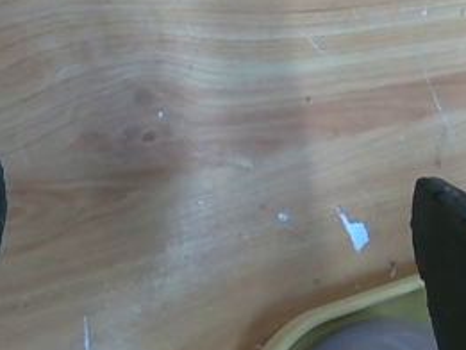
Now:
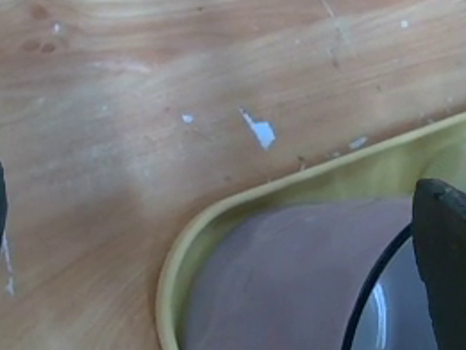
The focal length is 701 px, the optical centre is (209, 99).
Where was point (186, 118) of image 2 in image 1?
[282, 216]
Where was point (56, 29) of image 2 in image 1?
[159, 116]
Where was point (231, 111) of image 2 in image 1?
[327, 210]
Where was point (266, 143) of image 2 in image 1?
[359, 246]
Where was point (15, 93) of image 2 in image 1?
[111, 184]
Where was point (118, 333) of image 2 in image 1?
out of view
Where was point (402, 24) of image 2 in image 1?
out of view
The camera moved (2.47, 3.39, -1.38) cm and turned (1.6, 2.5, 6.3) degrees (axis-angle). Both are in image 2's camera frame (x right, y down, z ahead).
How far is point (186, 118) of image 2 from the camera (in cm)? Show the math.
Match in image 1: (282, 216)
Lens distortion: small
Without the rotation = (282, 216) rotated by (-1.6, -2.5, -6.3) degrees = (265, 229)
Disparity in y = 229 - 118 = 111 px
Pixels from centre = 229 - 99 = 130 px
Depth = (focal length * move down - pixels from centre * move ahead) / disparity = (701 * 3.39 - 130 * (-1.38)) / 111 = (2376.39 - (-179.4)) / 111 = 2555.79 / 111 = 23.0 cm
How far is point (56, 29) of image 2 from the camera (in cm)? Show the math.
Match in image 1: (159, 116)
Lens distortion: small
Without the rotation = (159, 116) rotated by (-1.6, -2.5, -6.3) degrees = (131, 143)
Disparity in y = 143 - 29 = 114 px
Pixels from centre = 143 - 99 = 44 px
Depth = (focal length * move down - pixels from centre * move ahead) / disparity = (701 * 3.39 - 44 * (-1.38)) / 114 = (2376.39 - (-60.72)) / 114 = 2437.11 / 114 = 21.4 cm
